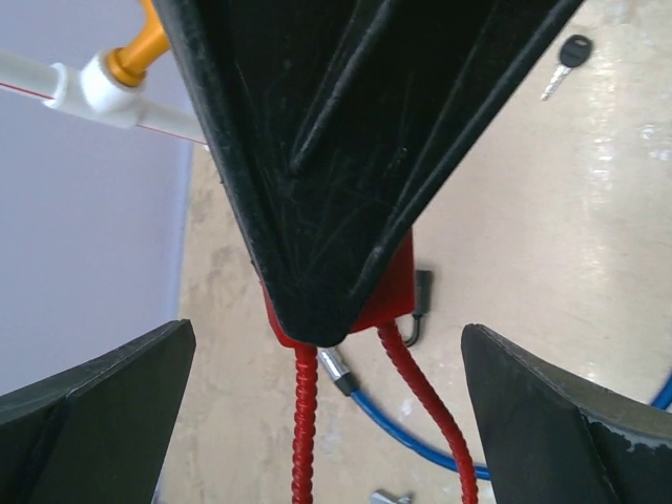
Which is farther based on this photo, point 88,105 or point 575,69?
point 575,69

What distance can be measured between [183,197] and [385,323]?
0.746 m

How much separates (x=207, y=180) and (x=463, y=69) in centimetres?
72.0

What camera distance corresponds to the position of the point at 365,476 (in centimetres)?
53.3

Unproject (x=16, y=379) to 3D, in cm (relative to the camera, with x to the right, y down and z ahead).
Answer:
(-43.8, 17.5, 62.5)

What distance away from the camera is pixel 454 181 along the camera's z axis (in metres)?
0.488

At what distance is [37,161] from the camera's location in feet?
2.058

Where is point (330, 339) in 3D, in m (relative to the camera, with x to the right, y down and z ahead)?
(-0.001, 0.017, 0.087)

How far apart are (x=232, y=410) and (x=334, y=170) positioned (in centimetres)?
67.3

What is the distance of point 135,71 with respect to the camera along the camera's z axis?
13.27 inches

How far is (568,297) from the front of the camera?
412 millimetres

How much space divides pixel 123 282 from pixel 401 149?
75.2cm

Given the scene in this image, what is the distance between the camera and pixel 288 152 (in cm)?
7.1

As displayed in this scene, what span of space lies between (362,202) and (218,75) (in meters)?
0.030

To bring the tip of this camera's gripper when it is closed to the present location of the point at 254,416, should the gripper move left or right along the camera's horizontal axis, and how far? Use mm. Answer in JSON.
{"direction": "left", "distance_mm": 114}

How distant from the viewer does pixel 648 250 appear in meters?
0.377

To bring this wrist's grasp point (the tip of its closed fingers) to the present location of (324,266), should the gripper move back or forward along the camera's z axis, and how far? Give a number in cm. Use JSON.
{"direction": "back", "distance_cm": 6.8}

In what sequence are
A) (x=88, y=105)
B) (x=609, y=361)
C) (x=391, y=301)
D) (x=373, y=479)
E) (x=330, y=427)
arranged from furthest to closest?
(x=330, y=427)
(x=373, y=479)
(x=609, y=361)
(x=88, y=105)
(x=391, y=301)

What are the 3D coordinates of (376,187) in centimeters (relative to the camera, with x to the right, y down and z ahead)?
(0.7, -1.1, 7.7)

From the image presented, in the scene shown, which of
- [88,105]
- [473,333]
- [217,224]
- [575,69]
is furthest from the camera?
[217,224]

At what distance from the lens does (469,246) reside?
0.473 metres

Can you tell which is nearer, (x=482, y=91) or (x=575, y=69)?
(x=482, y=91)

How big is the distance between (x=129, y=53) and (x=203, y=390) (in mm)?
541

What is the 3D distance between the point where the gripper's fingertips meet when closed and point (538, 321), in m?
0.345

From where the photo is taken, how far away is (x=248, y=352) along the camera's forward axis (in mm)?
665

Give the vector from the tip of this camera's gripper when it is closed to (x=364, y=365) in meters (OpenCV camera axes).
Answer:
(0.038, 0.112, 0.394)

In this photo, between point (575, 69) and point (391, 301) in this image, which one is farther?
point (575, 69)
